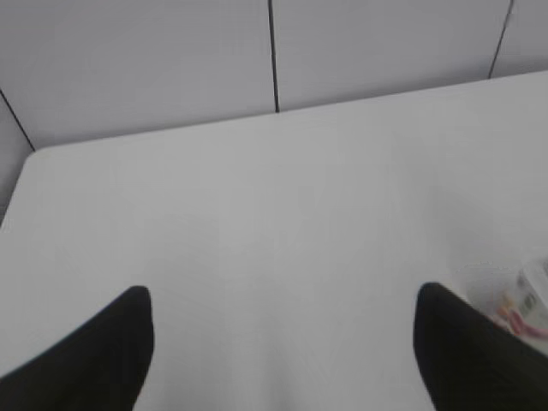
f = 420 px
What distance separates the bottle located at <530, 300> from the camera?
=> 34.2 centimetres
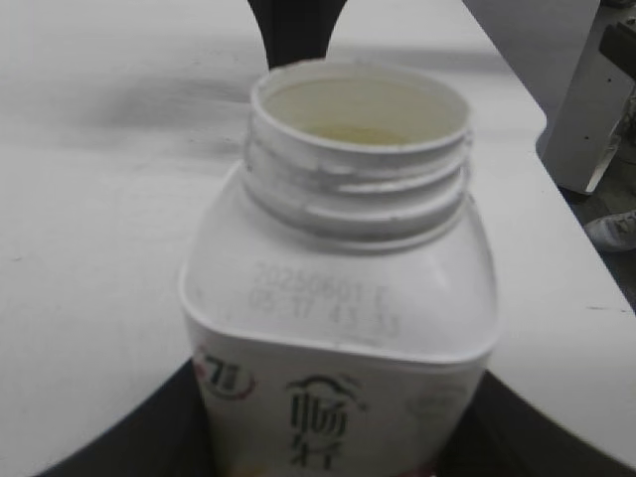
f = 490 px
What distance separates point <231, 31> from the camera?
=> 42.7 centimetres
